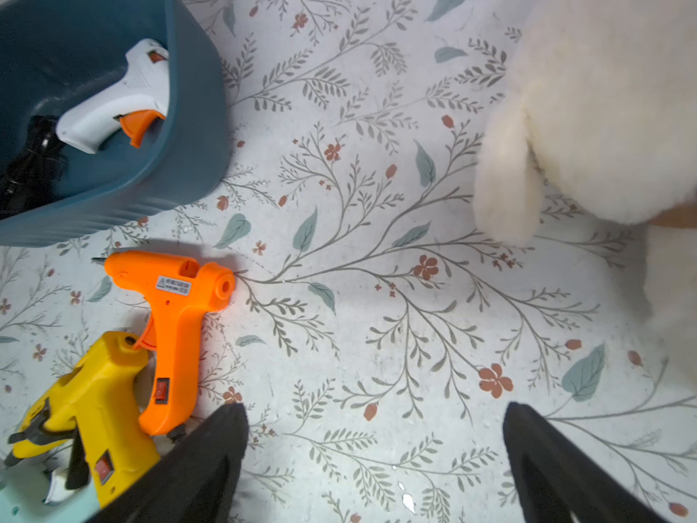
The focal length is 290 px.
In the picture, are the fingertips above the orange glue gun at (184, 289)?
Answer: no
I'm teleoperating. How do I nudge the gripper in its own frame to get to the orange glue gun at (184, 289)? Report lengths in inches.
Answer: left 5.3 inches, then down 0.9 inches, then forward 4.3 inches
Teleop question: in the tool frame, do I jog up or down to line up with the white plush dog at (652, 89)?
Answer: up
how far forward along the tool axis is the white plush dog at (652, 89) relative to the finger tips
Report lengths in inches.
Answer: approximately 2.1 inches
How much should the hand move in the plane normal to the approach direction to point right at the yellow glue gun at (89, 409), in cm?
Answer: left 19.4 centimetres, then down 8.6 centimetres
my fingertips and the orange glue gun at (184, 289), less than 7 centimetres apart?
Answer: no
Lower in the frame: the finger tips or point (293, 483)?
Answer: point (293, 483)
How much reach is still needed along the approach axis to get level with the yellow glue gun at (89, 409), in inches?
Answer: approximately 2.7 inches
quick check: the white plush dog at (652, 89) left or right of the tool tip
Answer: right
